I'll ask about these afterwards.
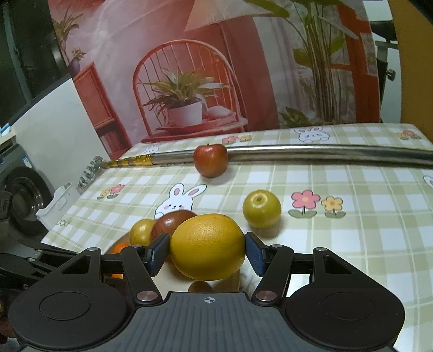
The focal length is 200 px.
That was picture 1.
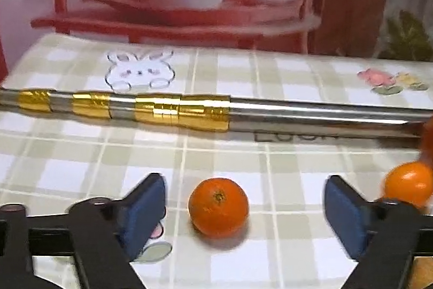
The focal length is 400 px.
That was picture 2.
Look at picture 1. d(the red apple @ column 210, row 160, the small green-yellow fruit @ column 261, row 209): 14.4 cm
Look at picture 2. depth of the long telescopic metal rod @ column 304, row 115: 32.7 cm
